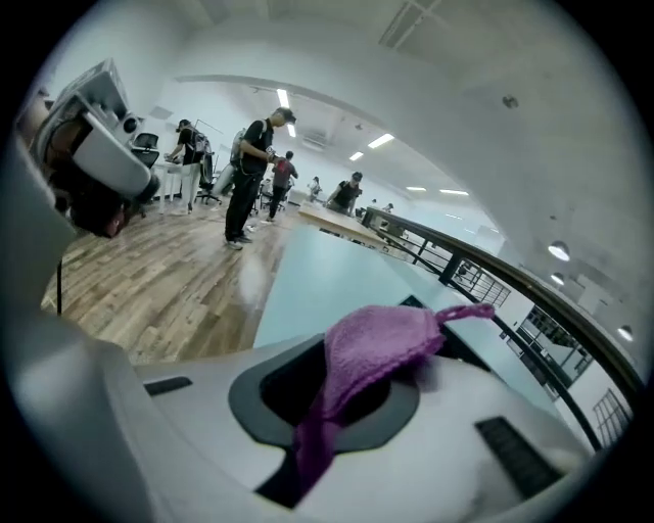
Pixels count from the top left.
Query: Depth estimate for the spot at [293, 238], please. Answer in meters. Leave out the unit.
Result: 0.475
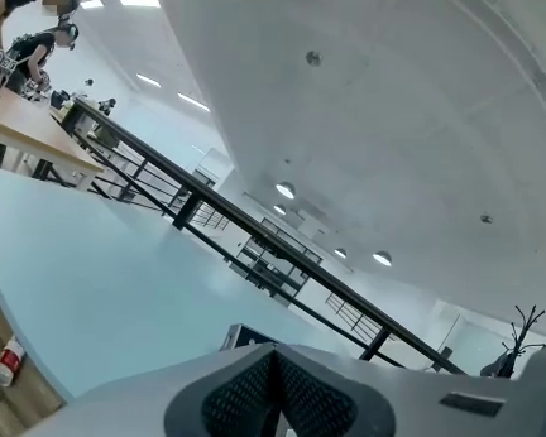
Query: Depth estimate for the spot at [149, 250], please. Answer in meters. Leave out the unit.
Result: 0.484
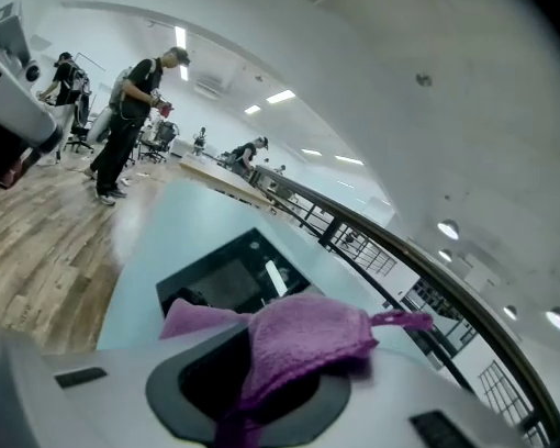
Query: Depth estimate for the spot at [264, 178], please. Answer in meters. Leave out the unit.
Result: 2.173
